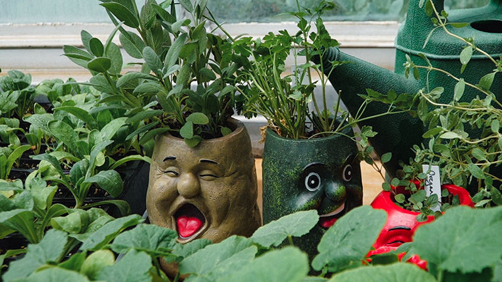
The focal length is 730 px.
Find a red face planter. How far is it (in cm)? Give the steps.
Location: (405, 223)
Opposite edges: (368, 253), (464, 189)
Span in the image = sqrt((464 - 368)^2 + (253 - 189)^2) = 115 px
Real span: about 13.7 cm
Depth = focal length * real span / span in the image = 730 * 13.7 / 115 = 87.0 cm
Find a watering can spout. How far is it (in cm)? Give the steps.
Location: (381, 83)
Opposite edges: (334, 47), (413, 156)
Span in the image = sqrt((413 - 334)^2 + (156 - 47)^2) = 135 px
Real span: about 17.3 cm
Depth = focal length * real span / span in the image = 730 * 17.3 / 135 = 93.5 cm
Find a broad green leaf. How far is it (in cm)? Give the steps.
Location: (219, 257)
Opposite edges: (179, 269), (255, 246)
Span in the image = sqrt((255 - 179)^2 + (269 - 246)^2) = 79 px
Real span: about 6.7 cm
Depth = focal length * real span / span in the image = 730 * 6.7 / 79 = 61.9 cm
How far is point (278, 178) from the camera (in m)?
0.891
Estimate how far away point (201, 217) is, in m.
0.941
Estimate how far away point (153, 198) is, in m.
0.933
